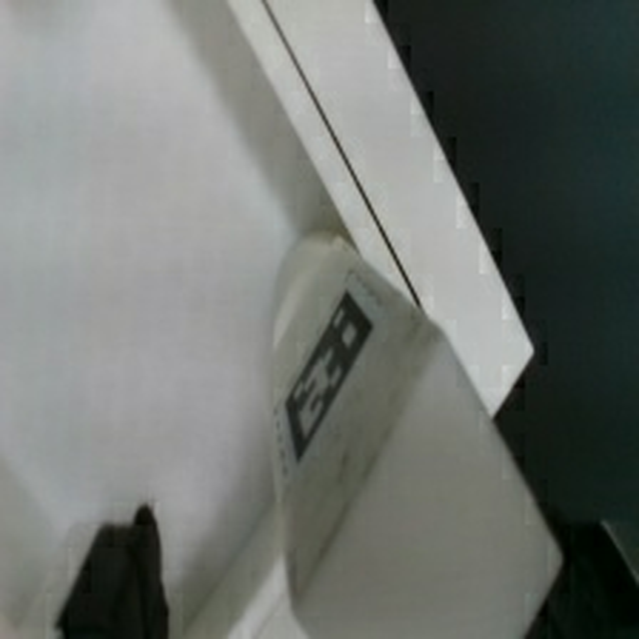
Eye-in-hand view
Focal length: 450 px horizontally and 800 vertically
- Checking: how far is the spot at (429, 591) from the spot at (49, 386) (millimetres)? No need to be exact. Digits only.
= 144
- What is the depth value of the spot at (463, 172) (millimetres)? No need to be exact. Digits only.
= 159
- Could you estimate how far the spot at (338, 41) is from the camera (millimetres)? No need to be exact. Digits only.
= 122
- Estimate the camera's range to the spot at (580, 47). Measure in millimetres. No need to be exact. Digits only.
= 155
